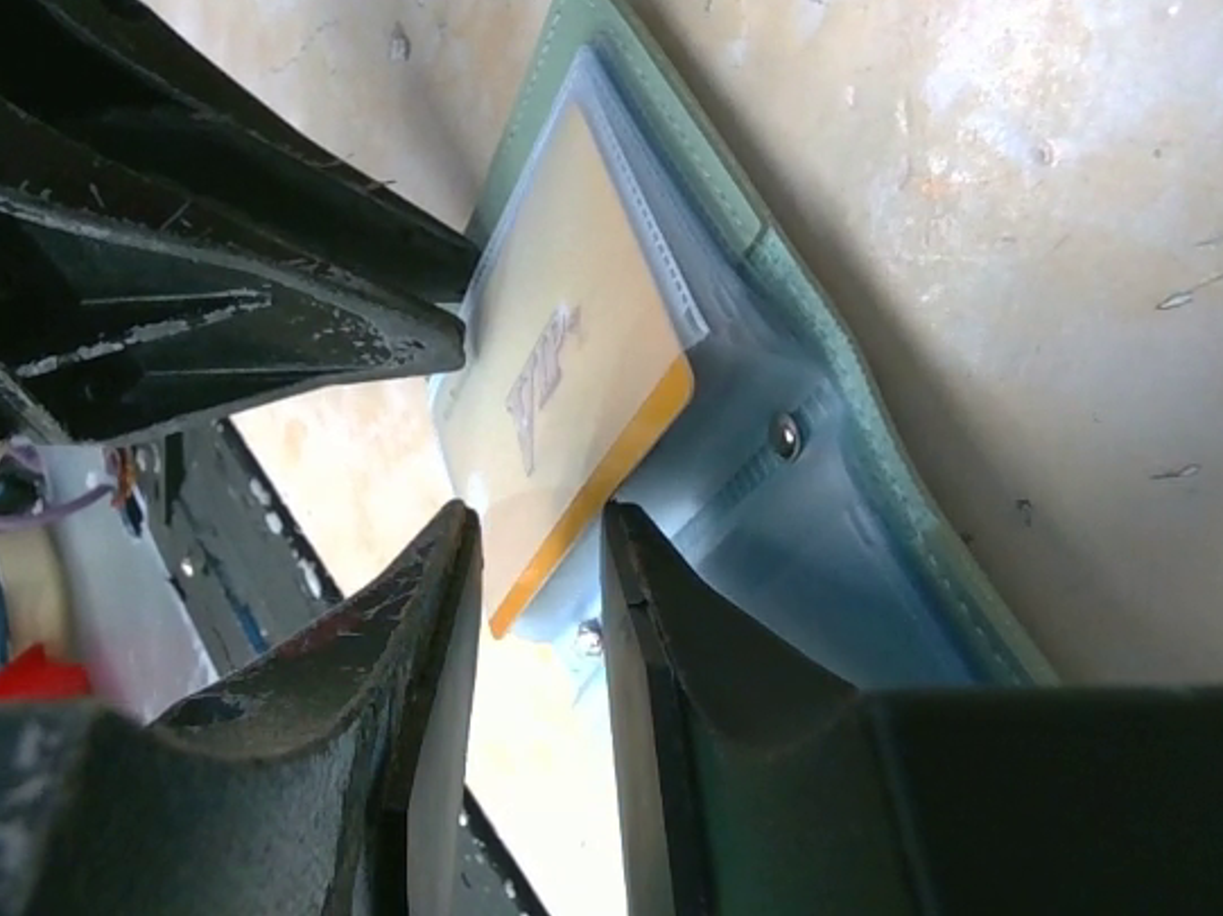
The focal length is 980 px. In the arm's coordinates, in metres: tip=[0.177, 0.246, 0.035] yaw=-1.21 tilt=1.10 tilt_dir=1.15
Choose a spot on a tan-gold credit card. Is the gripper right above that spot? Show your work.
Tan-gold credit card: at (566, 399)
Where the gripper would land: (578, 511)
Gap right in the picture: about -0.005 m
Gap up in the picture: about 0.017 m
Picture right, in the arm's axes = (cos(yaw), sin(yaw)) = (cos(-1.21), sin(-1.21)) = (0.353, -0.936)
Picture up, in the arm's axes = (-sin(yaw), cos(yaw)) = (0.936, 0.353)
Move = gap right * picture right + gap up * picture up = -0.005 * (0.353, -0.936) + 0.017 * (0.936, 0.353) = (0.014, 0.011) m
Goal = tip + move = (0.177, 0.246) + (0.014, 0.011) = (0.191, 0.257) m
Distance to move = sqrt(0.014^2 + 0.011^2) = 0.018 m
Lined up (within 0.02 m)? 0.018 < 0.02, so yes
